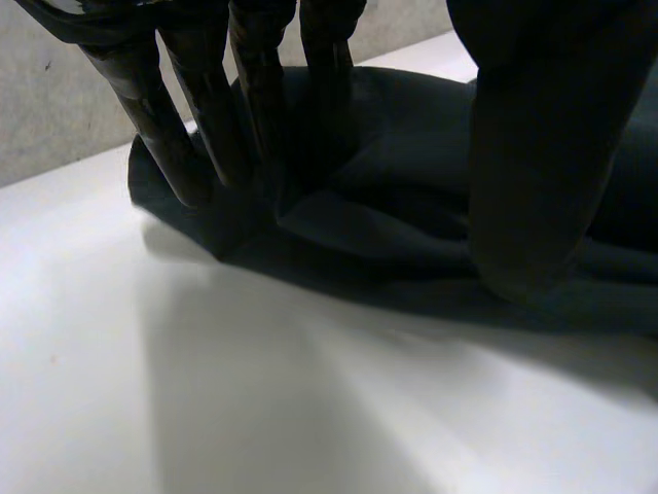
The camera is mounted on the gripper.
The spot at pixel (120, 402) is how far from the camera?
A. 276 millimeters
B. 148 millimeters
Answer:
B
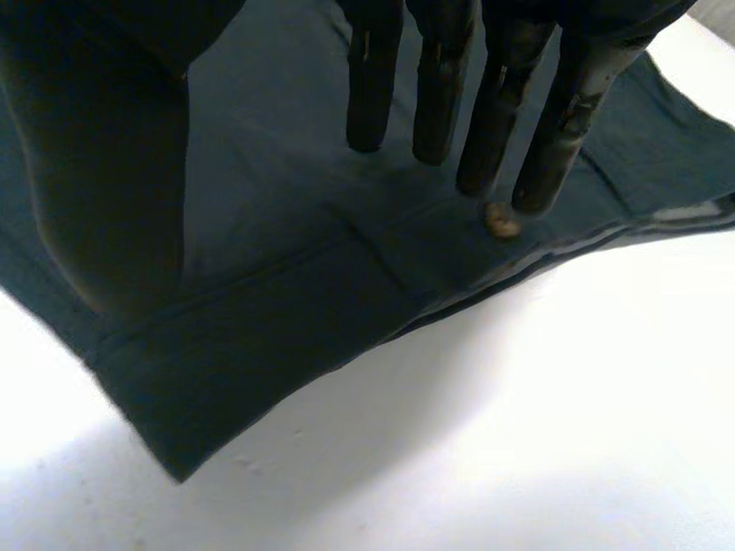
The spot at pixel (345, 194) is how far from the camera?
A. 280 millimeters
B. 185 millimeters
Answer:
B
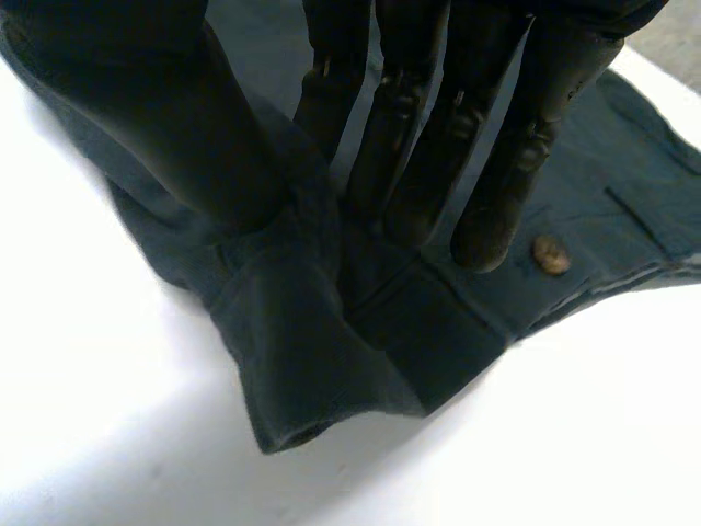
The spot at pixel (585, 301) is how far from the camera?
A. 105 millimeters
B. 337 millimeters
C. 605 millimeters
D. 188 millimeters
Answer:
D
